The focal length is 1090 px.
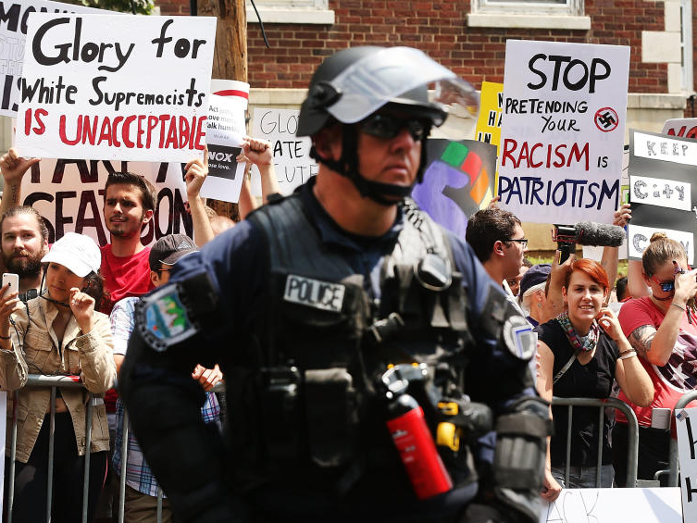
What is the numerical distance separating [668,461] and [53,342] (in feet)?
9.55

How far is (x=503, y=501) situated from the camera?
8.14 feet

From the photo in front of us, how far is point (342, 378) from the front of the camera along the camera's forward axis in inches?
92.8

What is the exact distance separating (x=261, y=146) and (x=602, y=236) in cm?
190

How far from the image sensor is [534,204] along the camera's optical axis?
6.44 meters

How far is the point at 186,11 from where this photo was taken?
1332cm

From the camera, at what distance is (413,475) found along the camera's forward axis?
2385mm

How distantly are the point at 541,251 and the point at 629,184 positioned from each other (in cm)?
729

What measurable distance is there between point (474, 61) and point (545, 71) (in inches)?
290

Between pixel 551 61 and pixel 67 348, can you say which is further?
pixel 551 61

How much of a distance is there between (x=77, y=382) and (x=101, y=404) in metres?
0.15

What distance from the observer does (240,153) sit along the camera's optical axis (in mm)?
6318

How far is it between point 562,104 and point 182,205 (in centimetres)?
235

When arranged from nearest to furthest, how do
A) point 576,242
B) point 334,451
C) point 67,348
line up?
point 334,451 < point 67,348 < point 576,242

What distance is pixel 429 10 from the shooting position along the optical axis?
13.7 metres

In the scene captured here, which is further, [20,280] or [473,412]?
[20,280]

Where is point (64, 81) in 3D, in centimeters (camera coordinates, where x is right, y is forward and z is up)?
(-161, 617, 102)

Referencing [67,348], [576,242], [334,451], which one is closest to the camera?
[334,451]

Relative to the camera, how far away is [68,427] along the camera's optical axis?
4680 millimetres

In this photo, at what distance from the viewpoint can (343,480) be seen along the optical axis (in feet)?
7.73

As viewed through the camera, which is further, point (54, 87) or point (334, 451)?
point (54, 87)

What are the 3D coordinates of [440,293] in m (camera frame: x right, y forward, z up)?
(0.21, 2.49, -0.07)

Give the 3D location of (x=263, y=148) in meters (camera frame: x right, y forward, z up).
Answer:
(-0.46, 5.83, 0.61)
